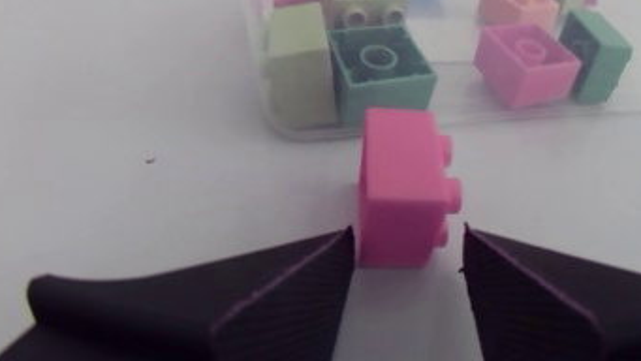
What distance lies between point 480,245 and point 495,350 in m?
0.024

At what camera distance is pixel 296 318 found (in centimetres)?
7.0

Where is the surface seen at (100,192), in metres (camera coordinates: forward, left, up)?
(0.136, 0.078, -0.006)

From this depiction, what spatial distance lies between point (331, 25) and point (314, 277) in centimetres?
7.9

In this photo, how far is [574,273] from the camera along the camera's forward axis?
0.192ft

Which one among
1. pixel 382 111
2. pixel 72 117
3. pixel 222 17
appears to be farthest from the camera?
pixel 222 17

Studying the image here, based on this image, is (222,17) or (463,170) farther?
(222,17)

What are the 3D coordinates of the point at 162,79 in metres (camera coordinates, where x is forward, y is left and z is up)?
(0.176, 0.071, 0.042)

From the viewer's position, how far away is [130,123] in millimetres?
158

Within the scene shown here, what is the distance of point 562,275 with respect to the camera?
5.8 centimetres

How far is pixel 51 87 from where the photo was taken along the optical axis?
0.174 m

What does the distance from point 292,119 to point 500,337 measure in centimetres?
10.1

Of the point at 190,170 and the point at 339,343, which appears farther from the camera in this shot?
the point at 190,170

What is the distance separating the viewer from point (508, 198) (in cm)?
13.4

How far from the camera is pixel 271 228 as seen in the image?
128 mm

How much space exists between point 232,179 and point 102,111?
0.073 m

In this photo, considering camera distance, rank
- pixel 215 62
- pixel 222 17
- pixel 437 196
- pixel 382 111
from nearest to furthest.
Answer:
1. pixel 437 196
2. pixel 382 111
3. pixel 215 62
4. pixel 222 17

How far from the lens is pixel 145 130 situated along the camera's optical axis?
15.6 centimetres

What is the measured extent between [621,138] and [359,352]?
5.67 inches

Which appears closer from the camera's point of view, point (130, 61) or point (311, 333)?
point (311, 333)

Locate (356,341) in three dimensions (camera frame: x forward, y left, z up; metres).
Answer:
(0.105, -0.008, -0.042)

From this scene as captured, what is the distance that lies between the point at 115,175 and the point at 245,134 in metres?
0.051

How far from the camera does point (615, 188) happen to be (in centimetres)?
13.4
